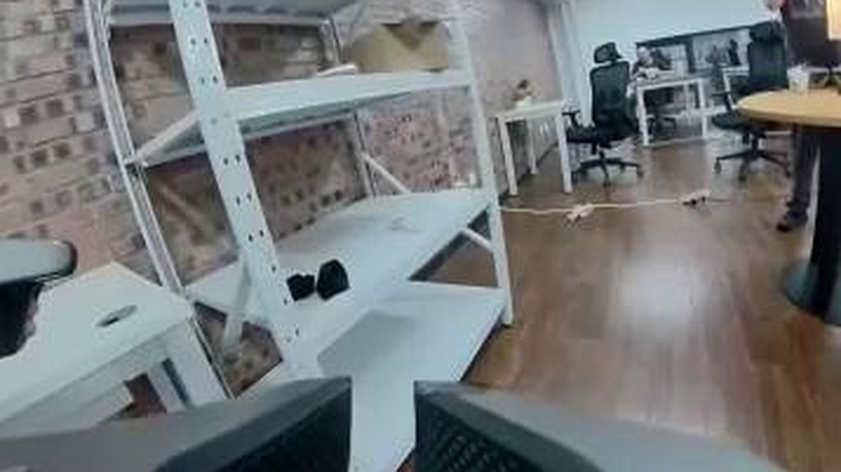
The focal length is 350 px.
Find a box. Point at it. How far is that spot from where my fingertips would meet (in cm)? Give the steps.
Where the fingertips would meet: pixel (352, 371), depth ≈ 10.7 cm
Box: pixel (412, 43), depth ≈ 90.2 cm
Forward = object depth - fingertip depth = 90.2 - 10.7 = 79.5 cm
Right of the fingertips ≈ 10.9 cm
Down from the fingertips ≈ -48.5 cm
Total distance = √(forward² + right² + down²) = √(79.5² + 10.9² + (-48.5)²) = 93.8 cm
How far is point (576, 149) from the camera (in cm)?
341.4
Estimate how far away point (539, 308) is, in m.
1.474
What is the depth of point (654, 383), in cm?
88.3
